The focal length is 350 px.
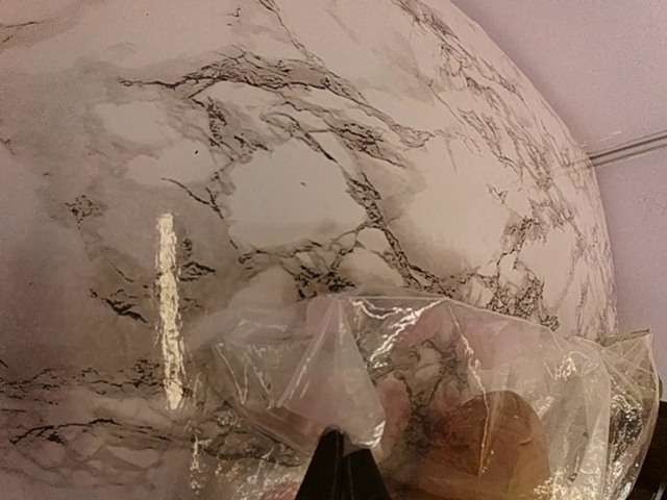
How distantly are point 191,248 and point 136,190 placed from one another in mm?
24

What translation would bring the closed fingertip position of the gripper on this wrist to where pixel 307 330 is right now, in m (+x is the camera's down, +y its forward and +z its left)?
(-0.030, 0.016, 0.011)

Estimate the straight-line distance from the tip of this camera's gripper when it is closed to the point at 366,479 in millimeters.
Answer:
29

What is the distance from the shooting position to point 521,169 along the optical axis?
0.281 meters

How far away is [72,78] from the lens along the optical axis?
0.075 metres

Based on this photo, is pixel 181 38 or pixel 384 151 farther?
pixel 384 151

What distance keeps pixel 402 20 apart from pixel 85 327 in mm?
245

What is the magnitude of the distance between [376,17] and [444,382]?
20.6cm

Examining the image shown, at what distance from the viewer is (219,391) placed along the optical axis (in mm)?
93

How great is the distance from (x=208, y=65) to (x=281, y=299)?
0.284ft

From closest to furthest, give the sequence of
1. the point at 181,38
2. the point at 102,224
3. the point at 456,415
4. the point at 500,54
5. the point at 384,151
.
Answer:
the point at 102,224 → the point at 181,38 → the point at 456,415 → the point at 384,151 → the point at 500,54

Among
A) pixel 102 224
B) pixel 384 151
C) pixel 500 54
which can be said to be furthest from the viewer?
pixel 500 54

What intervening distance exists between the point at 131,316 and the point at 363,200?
9.7 centimetres

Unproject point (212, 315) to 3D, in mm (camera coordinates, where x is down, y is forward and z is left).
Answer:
(17, 96, 37)

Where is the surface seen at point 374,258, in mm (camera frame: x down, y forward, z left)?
(1, 141, -14)

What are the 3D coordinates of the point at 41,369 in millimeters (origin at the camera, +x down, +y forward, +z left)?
(28, 62, 74)

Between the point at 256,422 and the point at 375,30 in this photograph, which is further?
the point at 375,30

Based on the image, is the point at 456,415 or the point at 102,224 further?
the point at 456,415

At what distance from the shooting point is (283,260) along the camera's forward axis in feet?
0.376

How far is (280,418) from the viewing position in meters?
0.100

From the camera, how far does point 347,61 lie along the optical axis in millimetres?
153

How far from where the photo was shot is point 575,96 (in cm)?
45.5

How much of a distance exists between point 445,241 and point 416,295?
4.0cm

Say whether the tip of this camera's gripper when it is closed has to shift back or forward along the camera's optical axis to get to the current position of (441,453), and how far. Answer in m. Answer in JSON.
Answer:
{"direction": "forward", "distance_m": 0.030}

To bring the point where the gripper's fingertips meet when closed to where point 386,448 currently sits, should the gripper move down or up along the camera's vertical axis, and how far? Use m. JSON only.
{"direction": "down", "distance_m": 0.019}

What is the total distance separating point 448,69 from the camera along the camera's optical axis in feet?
0.740

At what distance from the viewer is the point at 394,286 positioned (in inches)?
5.74
